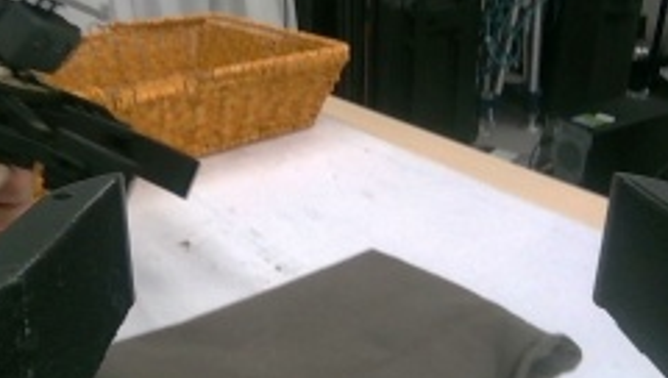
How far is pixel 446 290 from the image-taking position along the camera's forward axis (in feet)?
1.241

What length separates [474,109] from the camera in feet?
7.717

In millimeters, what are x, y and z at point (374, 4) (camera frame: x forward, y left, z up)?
(1494, -99, 460)

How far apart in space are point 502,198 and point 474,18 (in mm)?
1831

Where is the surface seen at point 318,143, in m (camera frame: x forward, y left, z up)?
(0.609, 0.016, 0.047)

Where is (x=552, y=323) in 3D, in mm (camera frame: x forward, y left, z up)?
(350, -123, -76)

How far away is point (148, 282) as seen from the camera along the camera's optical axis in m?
0.389

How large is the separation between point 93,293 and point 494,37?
2.419m

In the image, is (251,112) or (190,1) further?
(190,1)

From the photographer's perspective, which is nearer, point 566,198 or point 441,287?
point 441,287

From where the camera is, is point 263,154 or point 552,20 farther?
point 552,20

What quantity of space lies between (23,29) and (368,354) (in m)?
0.245

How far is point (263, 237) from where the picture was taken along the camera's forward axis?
43.9cm

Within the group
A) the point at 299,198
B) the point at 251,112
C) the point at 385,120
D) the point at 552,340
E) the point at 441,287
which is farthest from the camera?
the point at 385,120

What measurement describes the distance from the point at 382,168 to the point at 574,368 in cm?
27.3

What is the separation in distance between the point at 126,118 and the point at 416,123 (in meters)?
1.767

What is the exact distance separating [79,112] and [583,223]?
354 millimetres

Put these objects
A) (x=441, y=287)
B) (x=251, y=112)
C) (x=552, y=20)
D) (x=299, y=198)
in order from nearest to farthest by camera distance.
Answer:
(x=441, y=287), (x=299, y=198), (x=251, y=112), (x=552, y=20)

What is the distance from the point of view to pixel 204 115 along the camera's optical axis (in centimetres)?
54.3

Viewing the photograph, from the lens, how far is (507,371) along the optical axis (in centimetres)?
31.5

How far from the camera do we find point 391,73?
205.9cm

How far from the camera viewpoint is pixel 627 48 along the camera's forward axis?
2.384 metres

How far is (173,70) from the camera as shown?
0.827m
